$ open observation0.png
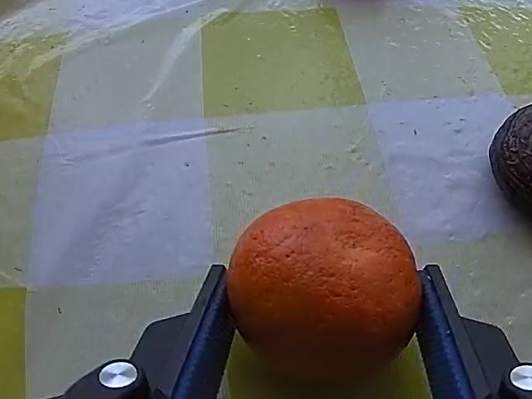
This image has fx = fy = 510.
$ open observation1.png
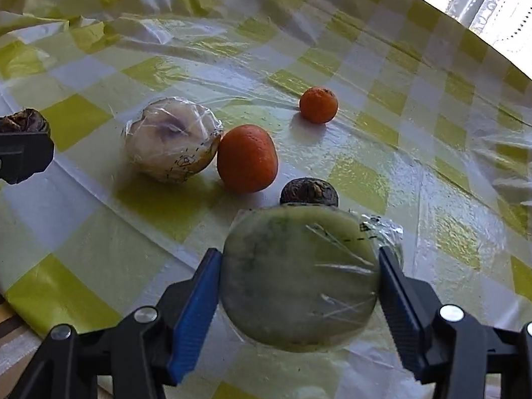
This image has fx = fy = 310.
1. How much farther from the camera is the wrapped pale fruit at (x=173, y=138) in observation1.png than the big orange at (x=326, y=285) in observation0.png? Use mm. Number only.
81
